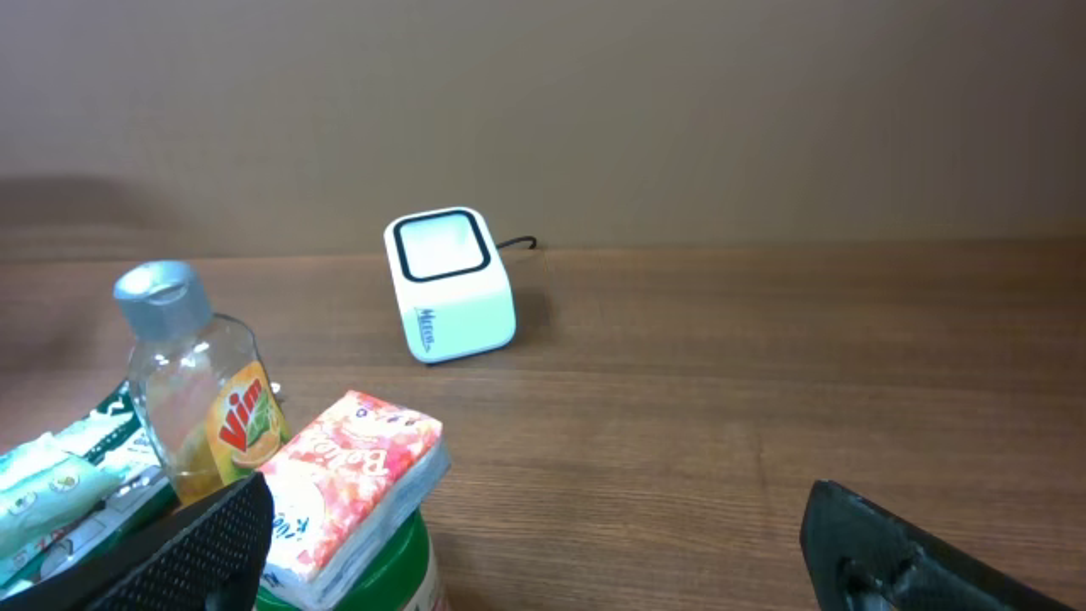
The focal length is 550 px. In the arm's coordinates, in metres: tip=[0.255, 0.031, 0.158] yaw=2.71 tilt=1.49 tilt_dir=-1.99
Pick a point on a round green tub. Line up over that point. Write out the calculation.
Round green tub: pixel (387, 571)
Where the gripper would land: below the image
Error right in the image ≈ -0.058 m
Error up in the image ≈ 0.052 m
Image right, in the arm's axes = (cos(yaw), sin(yaw)) = (cos(2.71), sin(2.71)) = (-0.908, 0.418)
Image up, in the arm's axes = (-sin(yaw), cos(yaw)) = (-0.418, -0.908)
Move = error right × image right + error up × image up = -0.058 × (-0.908, 0.418) + 0.052 × (-0.418, -0.908) = (0.031, -0.071) m
New position = tip + move = (0.255, 0.031) + (0.031, -0.071) = (0.286, -0.040) m
Length of the move = √(0.031² + (-0.071)²) = 0.077 m
Lined up to begin with (within 0.02 m)? 0.077 ≥ 0.02, so no
